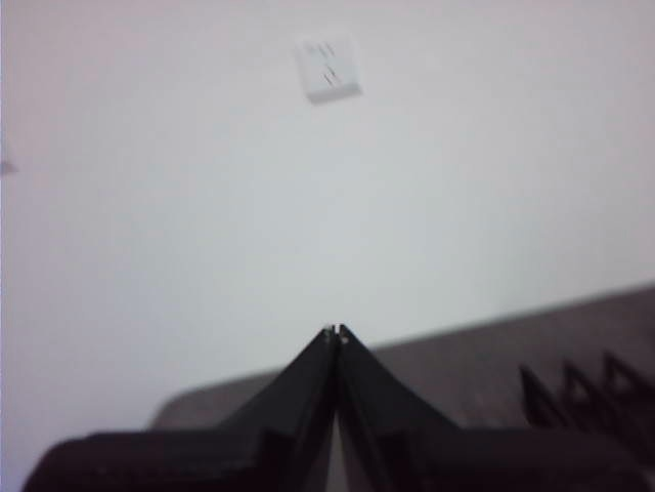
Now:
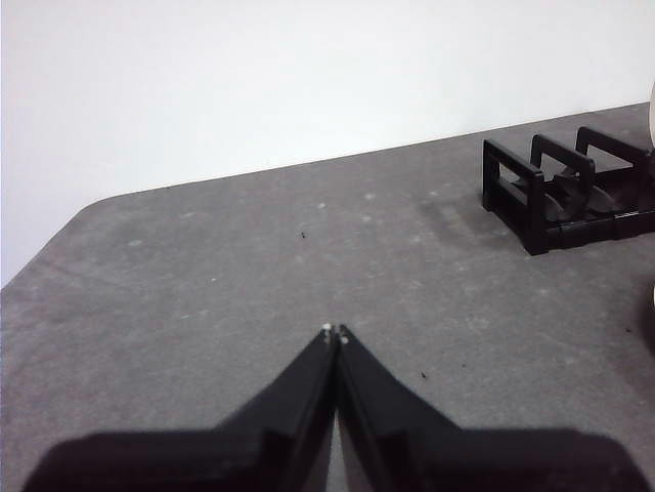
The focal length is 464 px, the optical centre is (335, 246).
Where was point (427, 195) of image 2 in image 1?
[473, 401]
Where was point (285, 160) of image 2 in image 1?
hidden
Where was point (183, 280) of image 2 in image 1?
out of view
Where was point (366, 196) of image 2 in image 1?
hidden
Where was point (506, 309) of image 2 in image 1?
out of view
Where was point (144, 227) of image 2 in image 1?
hidden
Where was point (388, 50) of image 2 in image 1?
[427, 256]
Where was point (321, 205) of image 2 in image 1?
hidden
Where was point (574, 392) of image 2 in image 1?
out of view
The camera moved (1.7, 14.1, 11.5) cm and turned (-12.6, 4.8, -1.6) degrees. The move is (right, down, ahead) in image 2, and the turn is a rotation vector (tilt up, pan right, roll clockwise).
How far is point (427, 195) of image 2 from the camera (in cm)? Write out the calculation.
In image 1: (473, 401)
Lens distortion: small
With the camera's turn undone = (473, 401) rotated by (12.6, -4.8, 1.6) degrees = (423, 295)
Parallax in y = 295 − 195 = 100 px
Pixels from centre = 295 − 246 = 49 px
Depth = (focal length × move down − pixels from centre × move ahead) ÷ parallax = (464 × 14.1 − 49 × 11.5) ÷ 100 = (6542.4 − 563.5) ÷ 100 = 5978.9 ÷ 100 = 59.8 cm
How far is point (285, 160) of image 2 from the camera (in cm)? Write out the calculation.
In image 1: hidden, so can't triangulate
Estimated depth ≈ 78.8 cm
